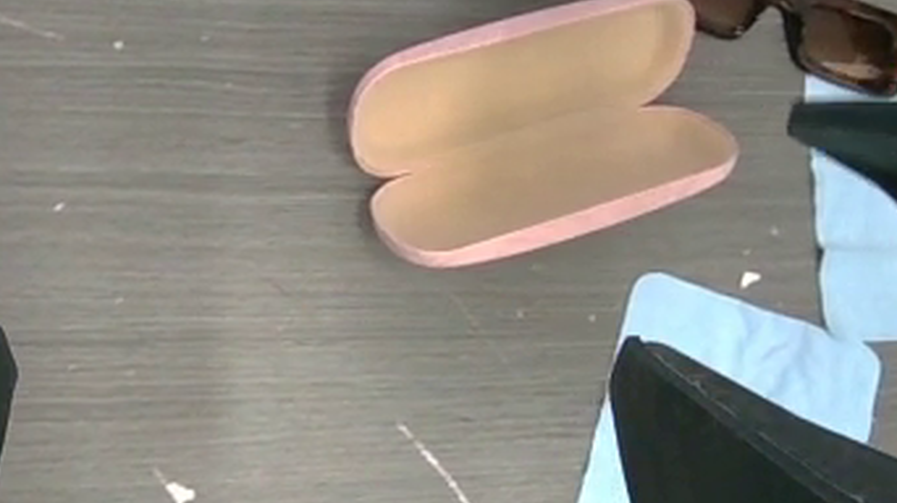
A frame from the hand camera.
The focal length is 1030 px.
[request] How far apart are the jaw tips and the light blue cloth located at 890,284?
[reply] It measures 44.6 centimeters.
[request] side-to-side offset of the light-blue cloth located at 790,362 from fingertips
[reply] Around 22.2 centimeters right.
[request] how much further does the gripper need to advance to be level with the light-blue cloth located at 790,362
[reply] About 17.8 centimeters.
